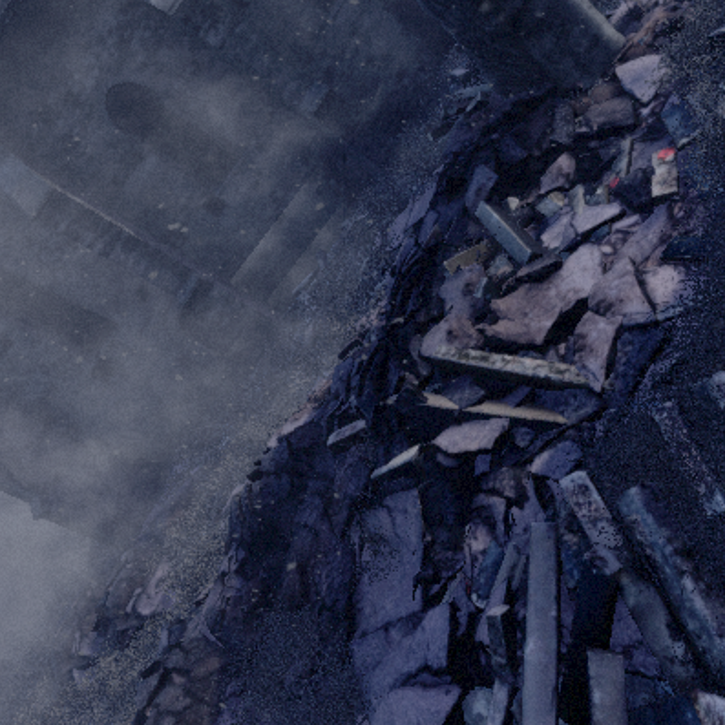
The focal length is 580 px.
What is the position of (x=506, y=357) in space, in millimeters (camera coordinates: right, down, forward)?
(1282, -72, 5139)

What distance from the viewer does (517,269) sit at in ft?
19.6

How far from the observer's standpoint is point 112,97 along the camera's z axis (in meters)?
11.1

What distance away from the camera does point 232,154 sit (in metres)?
12.1

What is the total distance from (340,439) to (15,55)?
9.47 metres

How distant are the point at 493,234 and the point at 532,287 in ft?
3.08

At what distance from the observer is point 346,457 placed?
669 centimetres

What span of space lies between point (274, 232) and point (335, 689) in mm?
9231

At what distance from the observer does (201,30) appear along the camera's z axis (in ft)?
32.6

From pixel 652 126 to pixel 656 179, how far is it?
0.84 m

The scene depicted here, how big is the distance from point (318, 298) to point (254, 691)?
20.5 ft

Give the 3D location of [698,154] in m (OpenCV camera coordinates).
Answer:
(2.71, -1.69, 4.46)

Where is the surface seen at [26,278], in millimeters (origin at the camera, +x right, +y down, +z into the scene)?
(-6534, -1699, 11515)

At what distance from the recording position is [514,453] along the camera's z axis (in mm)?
4905

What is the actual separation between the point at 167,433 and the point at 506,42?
10.5 metres

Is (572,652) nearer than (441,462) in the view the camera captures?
Yes

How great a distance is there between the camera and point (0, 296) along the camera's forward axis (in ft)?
38.7

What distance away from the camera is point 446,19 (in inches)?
273

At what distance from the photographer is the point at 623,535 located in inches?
137

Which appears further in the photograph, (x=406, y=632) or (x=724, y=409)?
(x=406, y=632)

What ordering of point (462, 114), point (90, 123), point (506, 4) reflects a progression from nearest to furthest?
1. point (506, 4)
2. point (462, 114)
3. point (90, 123)

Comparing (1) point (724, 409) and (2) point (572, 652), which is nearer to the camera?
(1) point (724, 409)

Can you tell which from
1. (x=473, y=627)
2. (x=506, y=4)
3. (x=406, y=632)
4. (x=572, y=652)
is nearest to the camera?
(x=572, y=652)
